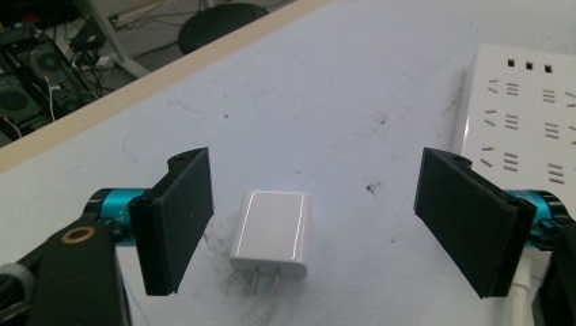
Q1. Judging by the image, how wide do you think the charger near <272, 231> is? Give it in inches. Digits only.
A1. 1.7

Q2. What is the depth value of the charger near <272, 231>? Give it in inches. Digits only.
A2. 7.1

